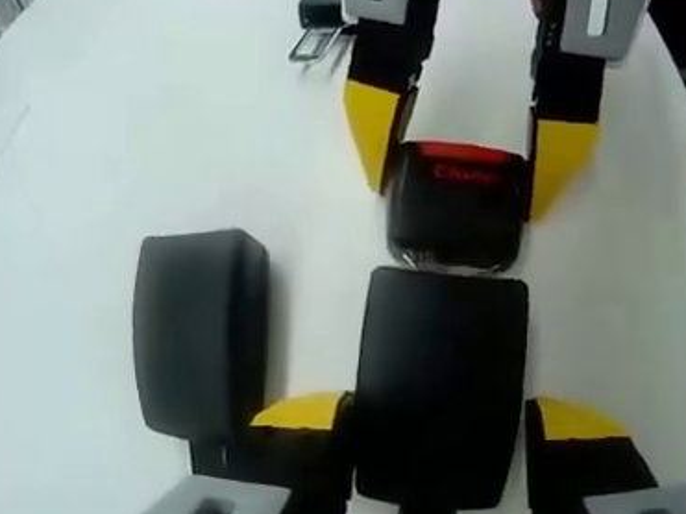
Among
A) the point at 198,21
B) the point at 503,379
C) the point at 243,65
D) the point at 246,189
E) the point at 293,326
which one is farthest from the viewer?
the point at 198,21

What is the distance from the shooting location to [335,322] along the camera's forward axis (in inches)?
5.83

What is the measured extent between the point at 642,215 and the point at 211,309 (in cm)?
18.4

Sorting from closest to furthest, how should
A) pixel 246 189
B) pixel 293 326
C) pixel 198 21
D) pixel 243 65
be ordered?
pixel 293 326, pixel 246 189, pixel 243 65, pixel 198 21

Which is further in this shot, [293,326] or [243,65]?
[243,65]

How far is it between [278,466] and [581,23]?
0.477 ft

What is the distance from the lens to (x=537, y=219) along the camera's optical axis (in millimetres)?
148

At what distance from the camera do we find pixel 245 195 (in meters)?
0.18

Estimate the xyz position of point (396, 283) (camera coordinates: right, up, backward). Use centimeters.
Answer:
(1.5, -0.8, -11.2)

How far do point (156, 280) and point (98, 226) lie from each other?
87 millimetres

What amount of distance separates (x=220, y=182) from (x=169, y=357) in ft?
0.29

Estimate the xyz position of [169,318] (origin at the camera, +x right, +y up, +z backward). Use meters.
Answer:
(-0.064, -0.023, -0.132)

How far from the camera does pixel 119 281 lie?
6.82 inches

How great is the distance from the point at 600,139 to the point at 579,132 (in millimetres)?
72

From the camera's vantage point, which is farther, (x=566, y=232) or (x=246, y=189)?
(x=246, y=189)

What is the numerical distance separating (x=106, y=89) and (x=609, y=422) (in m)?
0.34

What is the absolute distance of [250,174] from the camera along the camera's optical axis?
0.18 metres

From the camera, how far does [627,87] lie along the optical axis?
0.17 meters

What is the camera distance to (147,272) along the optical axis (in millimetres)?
140

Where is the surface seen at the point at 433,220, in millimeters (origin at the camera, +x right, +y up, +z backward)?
(31, 12, -131)

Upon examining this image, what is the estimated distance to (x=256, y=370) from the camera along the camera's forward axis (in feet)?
0.45

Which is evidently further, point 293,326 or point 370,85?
point 293,326

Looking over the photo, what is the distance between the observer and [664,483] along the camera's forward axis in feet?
0.32
